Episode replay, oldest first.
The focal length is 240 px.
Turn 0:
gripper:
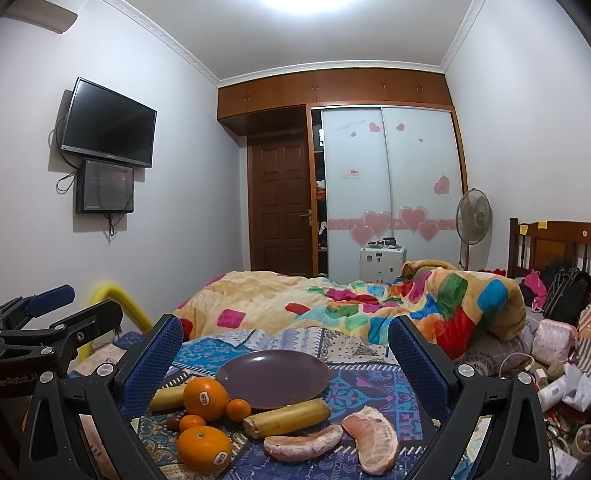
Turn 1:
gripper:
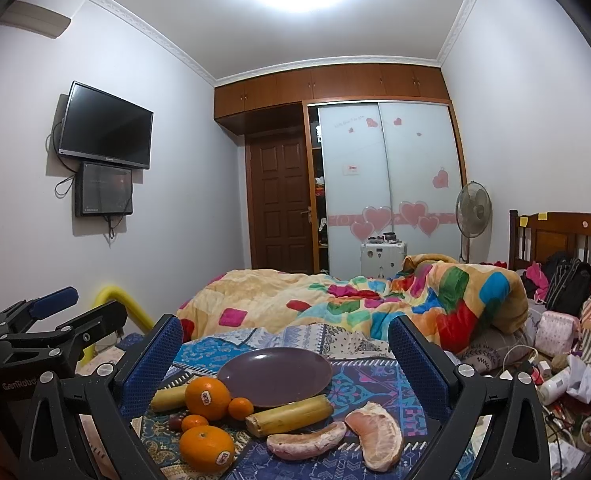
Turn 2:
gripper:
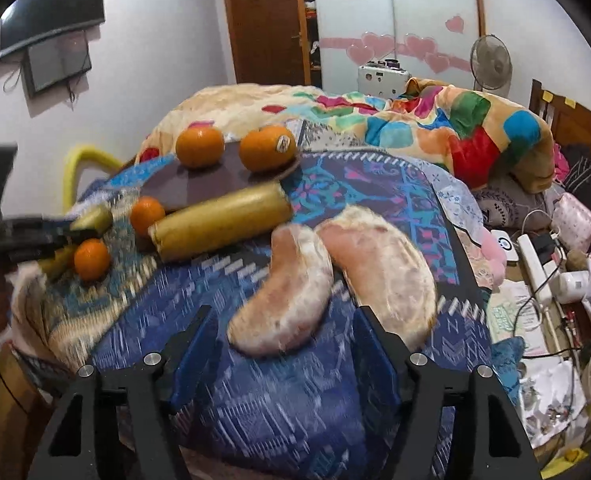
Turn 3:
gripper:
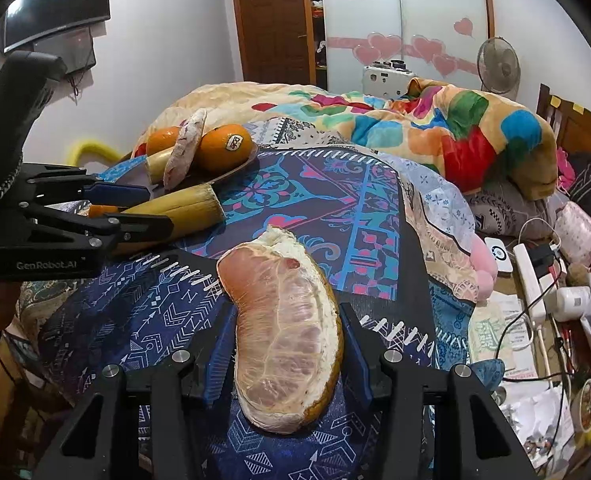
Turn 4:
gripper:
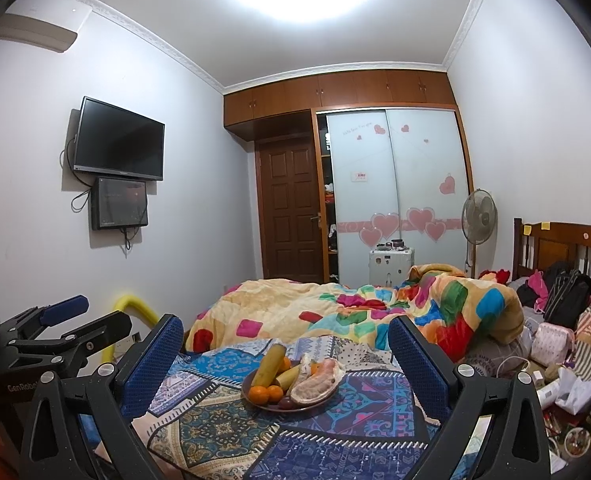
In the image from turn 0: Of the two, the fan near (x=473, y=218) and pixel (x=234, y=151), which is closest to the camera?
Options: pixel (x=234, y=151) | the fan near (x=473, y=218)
the fan near (x=473, y=218)
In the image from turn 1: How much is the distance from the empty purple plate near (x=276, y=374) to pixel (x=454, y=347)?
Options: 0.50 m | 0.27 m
0.50 m
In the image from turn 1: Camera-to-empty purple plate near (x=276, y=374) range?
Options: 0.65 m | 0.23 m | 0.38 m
0.38 m
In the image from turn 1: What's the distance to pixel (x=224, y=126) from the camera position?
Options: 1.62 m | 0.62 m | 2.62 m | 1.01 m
2.62 m
